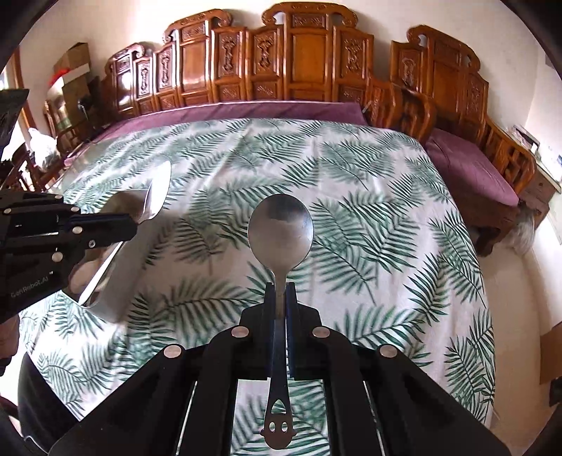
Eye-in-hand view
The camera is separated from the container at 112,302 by two hundred six millimetres.
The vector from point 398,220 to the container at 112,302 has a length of four hundred thirty-one millimetres.
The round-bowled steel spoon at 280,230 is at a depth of one hundred thirty-nine millimetres.
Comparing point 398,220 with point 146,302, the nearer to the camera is point 146,302.
